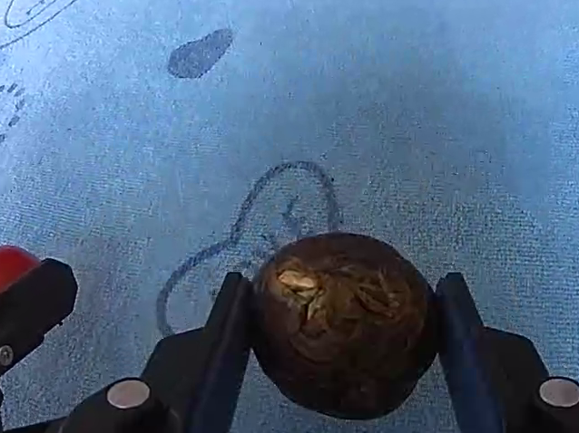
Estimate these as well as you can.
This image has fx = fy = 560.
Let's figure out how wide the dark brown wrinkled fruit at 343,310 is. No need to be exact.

approx. 3 centimeters

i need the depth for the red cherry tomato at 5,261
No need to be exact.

approx. 15 centimeters

